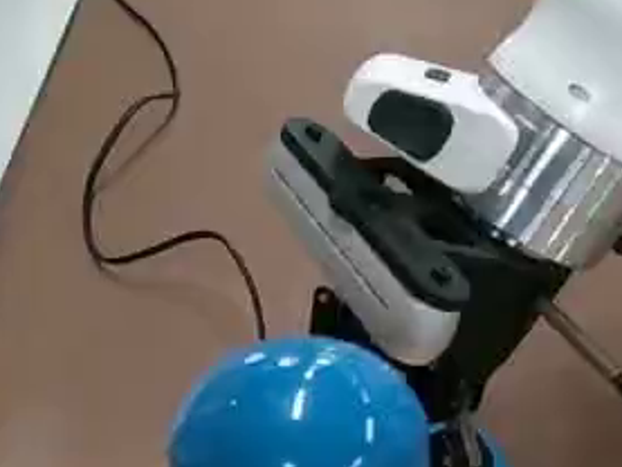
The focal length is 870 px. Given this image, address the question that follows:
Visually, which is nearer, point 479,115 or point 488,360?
point 479,115

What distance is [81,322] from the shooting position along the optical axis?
0.572 m

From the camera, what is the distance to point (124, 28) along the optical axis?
0.749 m

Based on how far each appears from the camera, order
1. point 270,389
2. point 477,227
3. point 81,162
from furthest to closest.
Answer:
point 81,162
point 477,227
point 270,389

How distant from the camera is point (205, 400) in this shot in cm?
13.8

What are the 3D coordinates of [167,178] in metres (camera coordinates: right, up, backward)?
(-0.100, 0.037, -0.646)

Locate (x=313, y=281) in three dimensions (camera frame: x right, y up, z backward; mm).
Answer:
(2, -33, -581)

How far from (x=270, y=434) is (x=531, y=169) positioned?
0.750 ft

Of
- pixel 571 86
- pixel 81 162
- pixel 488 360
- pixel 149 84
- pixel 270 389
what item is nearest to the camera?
pixel 270 389

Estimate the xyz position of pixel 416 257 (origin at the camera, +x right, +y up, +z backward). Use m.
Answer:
(0.037, -0.008, -0.302)

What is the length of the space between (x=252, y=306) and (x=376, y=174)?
0.771 feet

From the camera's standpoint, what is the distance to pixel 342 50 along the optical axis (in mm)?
720

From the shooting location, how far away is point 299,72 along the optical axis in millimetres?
705

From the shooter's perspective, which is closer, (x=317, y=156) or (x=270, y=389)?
(x=270, y=389)

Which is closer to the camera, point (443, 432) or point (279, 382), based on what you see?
point (279, 382)

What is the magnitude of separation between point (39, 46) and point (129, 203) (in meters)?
0.192

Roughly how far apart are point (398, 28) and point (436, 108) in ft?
1.371

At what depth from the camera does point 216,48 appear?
728 millimetres

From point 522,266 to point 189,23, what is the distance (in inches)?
18.94

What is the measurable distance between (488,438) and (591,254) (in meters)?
0.188

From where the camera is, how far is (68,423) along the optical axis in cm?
52.7

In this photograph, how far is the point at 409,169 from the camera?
36.0 centimetres

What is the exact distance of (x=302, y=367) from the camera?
0.137 metres
